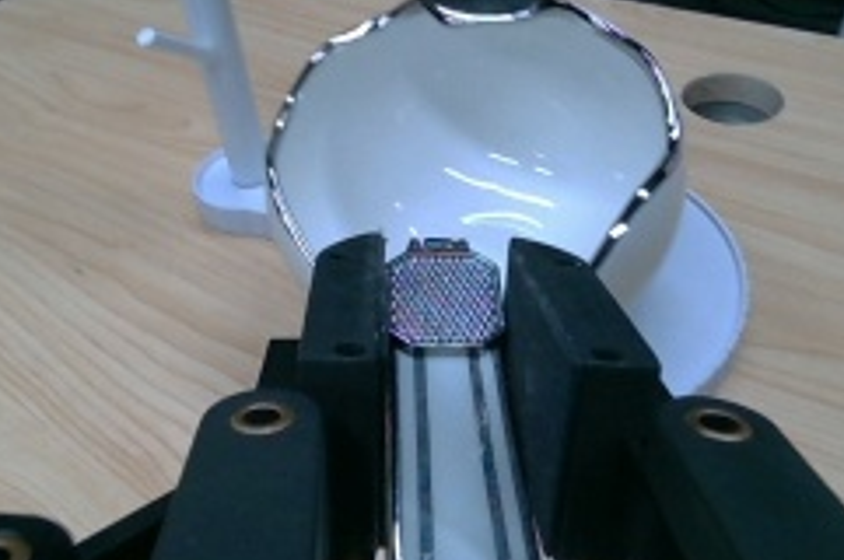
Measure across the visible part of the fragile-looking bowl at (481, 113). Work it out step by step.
Actual size ≈ 13.0 cm
Edges: (278, 119), (679, 158)
Apparent size = √((679 - 278)² + (158 - 119)²) = 403 px
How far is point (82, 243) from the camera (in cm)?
37.3
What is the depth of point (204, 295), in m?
0.335
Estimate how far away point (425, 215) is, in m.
0.303
